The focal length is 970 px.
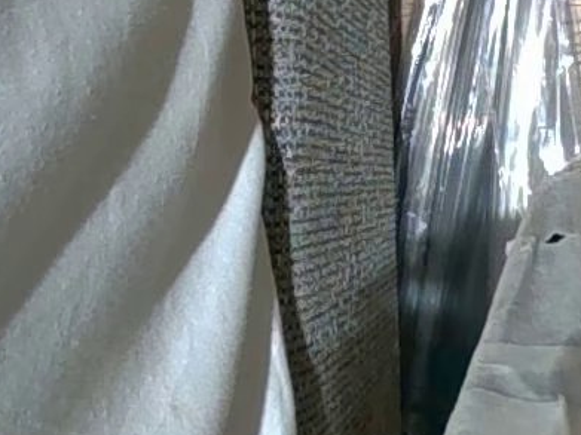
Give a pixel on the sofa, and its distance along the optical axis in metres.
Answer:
[300,141], 0.317 metres

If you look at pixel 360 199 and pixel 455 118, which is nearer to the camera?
pixel 360 199

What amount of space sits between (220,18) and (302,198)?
8.5 cm

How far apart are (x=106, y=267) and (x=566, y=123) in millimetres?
418

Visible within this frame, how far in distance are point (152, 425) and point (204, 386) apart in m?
0.022

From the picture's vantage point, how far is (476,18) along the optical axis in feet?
1.841

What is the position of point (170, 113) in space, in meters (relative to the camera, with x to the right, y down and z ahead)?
(-0.024, -0.022, 0.218)

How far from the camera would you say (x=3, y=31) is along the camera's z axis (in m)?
0.175

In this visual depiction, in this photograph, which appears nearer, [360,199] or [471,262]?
[360,199]

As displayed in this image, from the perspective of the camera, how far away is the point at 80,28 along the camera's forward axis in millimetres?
192

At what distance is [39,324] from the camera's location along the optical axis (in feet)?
0.599

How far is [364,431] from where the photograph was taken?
1.307 feet

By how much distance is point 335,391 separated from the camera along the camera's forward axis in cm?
34.7

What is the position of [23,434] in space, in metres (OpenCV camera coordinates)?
(-0.045, 0.038, 0.180)

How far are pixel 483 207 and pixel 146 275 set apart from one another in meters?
0.366

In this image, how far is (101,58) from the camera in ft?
0.645

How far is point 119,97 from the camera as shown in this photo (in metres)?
0.202
